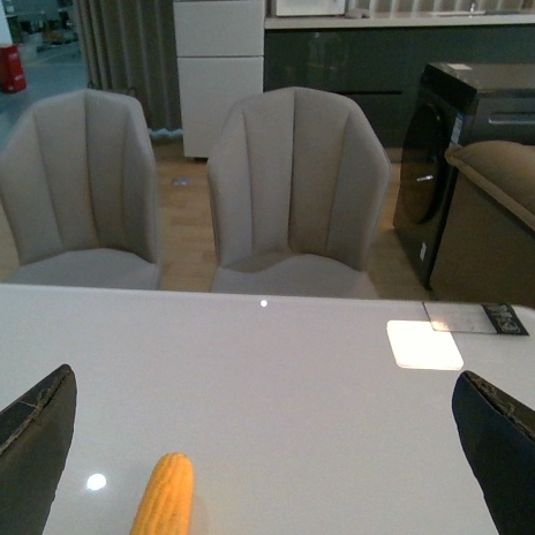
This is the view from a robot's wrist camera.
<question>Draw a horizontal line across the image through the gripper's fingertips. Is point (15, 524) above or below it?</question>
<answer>Below</answer>
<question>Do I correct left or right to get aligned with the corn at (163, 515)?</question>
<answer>Left</answer>
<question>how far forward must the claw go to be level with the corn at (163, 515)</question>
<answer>15.5 cm</answer>
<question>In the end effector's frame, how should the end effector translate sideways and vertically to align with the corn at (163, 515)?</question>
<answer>Left by 6.1 cm / down by 28.8 cm</answer>
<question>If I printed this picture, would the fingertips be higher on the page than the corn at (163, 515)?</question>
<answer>Yes</answer>
